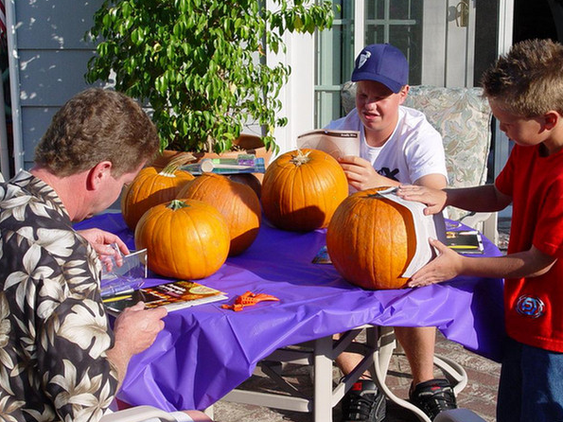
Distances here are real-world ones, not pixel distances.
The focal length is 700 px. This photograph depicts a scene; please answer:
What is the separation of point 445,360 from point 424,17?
10.6ft

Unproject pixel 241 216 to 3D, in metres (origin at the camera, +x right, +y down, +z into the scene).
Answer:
(-0.13, 0.02, 2.28)

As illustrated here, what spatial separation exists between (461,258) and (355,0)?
13.3 ft

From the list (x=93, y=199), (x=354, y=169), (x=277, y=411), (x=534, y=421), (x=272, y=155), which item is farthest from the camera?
(x=272, y=155)

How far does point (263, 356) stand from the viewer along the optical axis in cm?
173

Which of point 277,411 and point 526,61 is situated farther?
point 277,411

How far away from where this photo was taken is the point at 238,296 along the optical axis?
1882 millimetres

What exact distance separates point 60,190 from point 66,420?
1.77 feet

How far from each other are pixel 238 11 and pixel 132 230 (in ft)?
7.89

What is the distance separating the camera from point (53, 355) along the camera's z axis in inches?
56.2

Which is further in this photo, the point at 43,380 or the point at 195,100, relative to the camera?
the point at 195,100

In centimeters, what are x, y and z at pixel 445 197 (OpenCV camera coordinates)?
(54, -5, 233)

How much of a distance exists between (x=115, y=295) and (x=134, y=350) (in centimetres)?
27

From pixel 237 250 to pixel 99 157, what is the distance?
2.34 ft

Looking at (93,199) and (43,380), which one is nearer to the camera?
(43,380)

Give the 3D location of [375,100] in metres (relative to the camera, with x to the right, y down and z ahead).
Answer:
(0.40, -0.47, 2.98)

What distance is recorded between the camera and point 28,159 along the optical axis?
5.50 m

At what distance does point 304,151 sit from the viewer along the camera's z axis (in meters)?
2.55

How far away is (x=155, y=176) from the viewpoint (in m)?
2.53

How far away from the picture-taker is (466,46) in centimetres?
571

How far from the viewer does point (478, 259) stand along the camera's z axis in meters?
2.02

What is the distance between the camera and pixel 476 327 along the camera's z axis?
6.72 feet

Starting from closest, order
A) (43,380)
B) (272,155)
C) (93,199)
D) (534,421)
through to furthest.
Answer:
1. (43,380)
2. (93,199)
3. (534,421)
4. (272,155)
